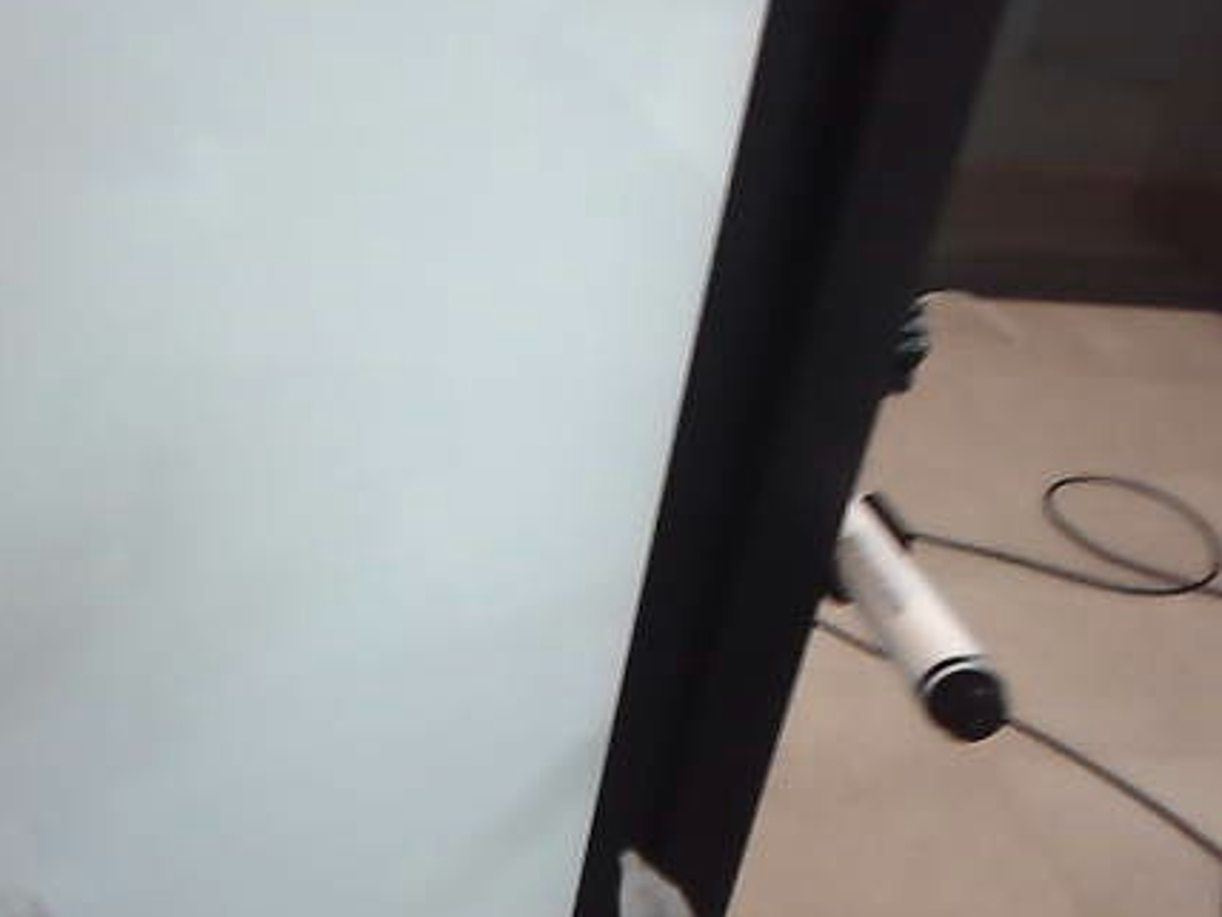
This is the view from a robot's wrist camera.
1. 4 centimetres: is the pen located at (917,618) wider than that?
no
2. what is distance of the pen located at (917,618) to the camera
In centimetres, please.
25.6 centimetres
